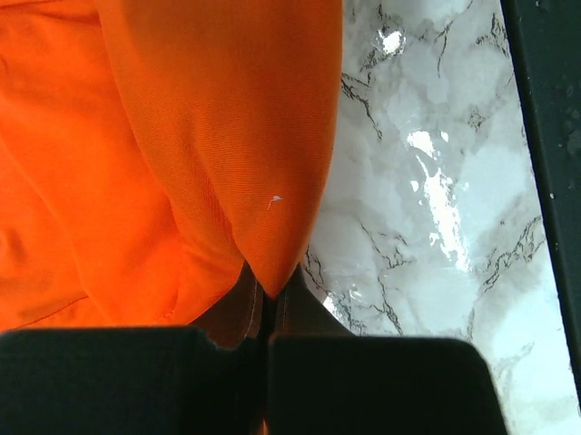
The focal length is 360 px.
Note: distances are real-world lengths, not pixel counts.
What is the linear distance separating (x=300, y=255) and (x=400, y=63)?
98mm

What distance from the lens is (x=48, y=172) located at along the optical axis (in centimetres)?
16.6

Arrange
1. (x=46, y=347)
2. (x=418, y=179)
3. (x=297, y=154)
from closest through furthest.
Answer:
(x=46, y=347) < (x=297, y=154) < (x=418, y=179)

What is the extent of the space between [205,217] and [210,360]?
94 mm

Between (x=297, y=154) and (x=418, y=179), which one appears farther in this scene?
(x=418, y=179)

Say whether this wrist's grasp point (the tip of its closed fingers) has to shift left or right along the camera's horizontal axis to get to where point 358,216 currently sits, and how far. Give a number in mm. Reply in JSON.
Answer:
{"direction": "right", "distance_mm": 37}

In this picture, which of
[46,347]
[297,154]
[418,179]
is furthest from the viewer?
[418,179]

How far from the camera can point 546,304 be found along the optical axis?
17.3cm

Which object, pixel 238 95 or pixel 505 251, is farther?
pixel 505 251

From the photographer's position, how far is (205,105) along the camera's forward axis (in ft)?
0.372

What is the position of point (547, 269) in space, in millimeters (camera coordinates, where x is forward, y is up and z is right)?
(168, -23, 122)

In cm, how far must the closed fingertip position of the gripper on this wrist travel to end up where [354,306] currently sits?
5.6

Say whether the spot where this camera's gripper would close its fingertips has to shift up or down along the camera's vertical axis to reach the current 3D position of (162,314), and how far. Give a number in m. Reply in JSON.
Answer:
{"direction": "down", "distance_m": 0.028}

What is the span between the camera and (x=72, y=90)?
0.516 feet

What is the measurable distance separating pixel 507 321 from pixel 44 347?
19.8 cm

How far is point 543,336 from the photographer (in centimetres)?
17.7

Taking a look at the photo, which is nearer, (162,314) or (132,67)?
(132,67)

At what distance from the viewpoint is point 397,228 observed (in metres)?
0.170

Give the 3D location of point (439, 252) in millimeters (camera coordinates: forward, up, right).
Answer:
(171, -15, 71)

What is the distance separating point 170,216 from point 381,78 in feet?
0.374

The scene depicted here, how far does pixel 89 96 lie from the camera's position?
0.157 metres

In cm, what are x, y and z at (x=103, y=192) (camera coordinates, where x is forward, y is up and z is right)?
(16.5, 1.4, -8.8)

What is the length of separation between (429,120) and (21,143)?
0.616 ft

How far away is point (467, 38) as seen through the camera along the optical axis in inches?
5.81

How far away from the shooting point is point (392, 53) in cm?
15.2

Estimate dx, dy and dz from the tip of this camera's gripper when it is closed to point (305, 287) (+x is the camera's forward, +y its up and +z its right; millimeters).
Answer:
(-40, -2, 10)

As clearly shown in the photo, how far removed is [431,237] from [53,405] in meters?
0.165
